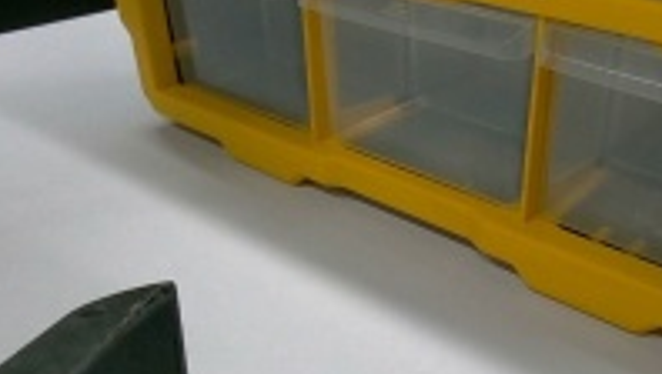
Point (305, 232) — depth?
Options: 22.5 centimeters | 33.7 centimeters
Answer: 33.7 centimeters
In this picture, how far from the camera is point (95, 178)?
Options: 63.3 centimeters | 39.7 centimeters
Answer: 39.7 centimeters
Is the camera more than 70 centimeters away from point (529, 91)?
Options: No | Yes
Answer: No
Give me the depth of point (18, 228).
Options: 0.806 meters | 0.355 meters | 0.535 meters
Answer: 0.355 meters
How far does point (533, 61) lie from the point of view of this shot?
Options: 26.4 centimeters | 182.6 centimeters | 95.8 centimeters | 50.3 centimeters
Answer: 26.4 centimeters
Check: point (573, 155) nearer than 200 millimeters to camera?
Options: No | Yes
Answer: No
